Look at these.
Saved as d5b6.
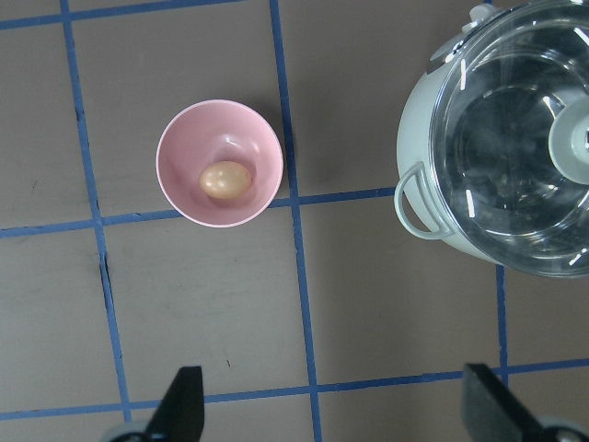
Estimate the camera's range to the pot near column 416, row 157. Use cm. 40.1
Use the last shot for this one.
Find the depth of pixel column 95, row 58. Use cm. 49.4
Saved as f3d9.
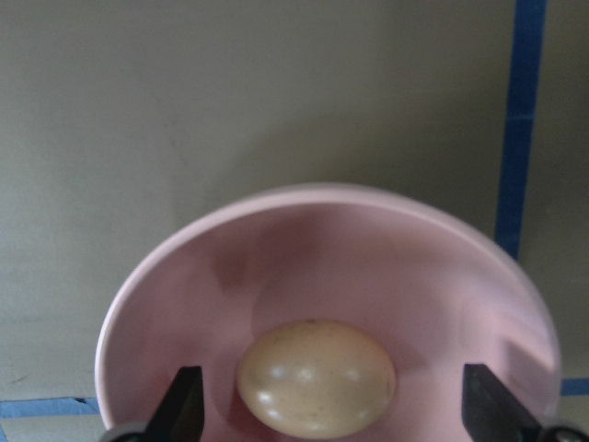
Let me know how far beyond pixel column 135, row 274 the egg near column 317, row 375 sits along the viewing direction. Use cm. 4.1
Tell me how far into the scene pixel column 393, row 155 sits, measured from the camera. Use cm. 15.3
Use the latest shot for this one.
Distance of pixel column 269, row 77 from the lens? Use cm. 14.4
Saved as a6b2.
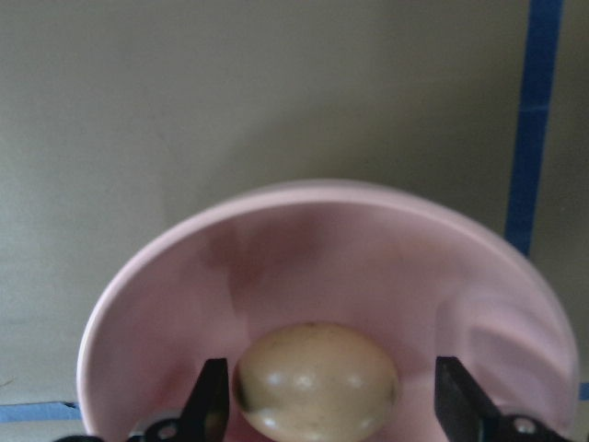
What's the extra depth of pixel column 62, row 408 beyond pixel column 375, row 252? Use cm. 4.8
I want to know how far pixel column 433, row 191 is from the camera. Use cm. 14.8
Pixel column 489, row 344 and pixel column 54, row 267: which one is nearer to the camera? pixel column 489, row 344
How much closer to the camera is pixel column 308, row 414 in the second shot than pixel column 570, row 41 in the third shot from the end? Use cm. 24.6
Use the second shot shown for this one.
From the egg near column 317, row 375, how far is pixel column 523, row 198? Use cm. 9.9
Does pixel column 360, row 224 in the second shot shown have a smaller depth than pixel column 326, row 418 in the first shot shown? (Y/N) Y.
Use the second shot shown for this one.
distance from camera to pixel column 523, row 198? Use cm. 15.8
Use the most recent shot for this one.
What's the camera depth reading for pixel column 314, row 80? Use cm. 13.5
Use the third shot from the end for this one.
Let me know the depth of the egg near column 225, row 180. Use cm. 47.2
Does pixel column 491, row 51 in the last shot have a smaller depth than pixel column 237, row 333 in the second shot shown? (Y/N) Y.
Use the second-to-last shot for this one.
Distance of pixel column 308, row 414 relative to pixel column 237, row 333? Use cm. 4.2
